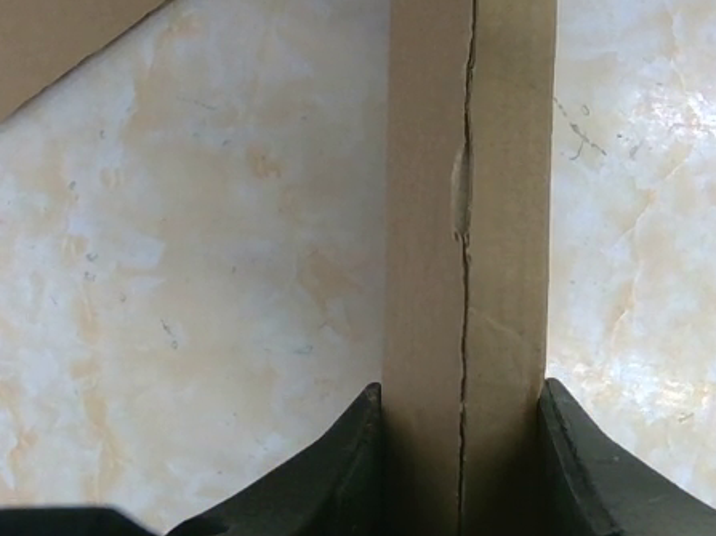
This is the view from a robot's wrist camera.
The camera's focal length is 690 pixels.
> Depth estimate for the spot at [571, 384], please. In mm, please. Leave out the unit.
250
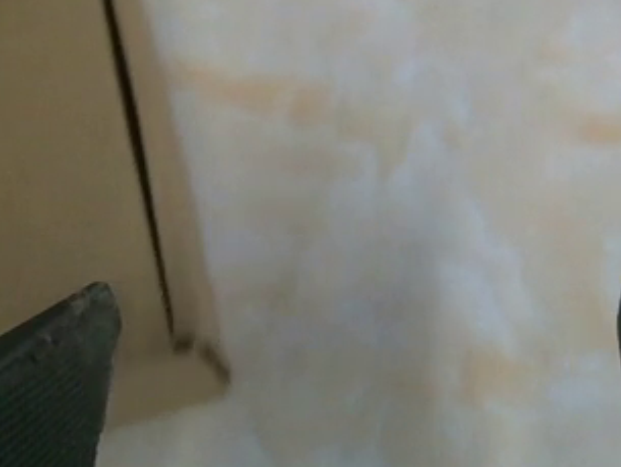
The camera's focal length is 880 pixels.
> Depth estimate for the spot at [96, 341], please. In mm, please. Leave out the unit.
137
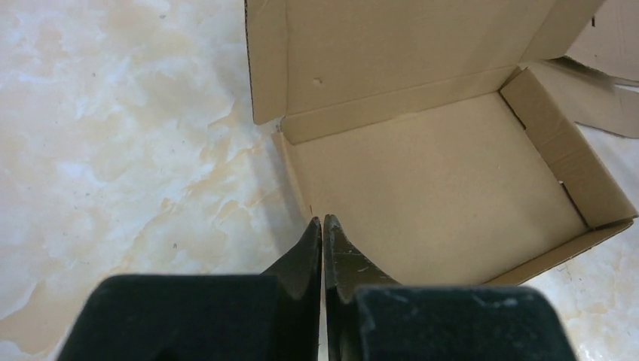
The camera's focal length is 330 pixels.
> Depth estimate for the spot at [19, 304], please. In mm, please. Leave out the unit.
160
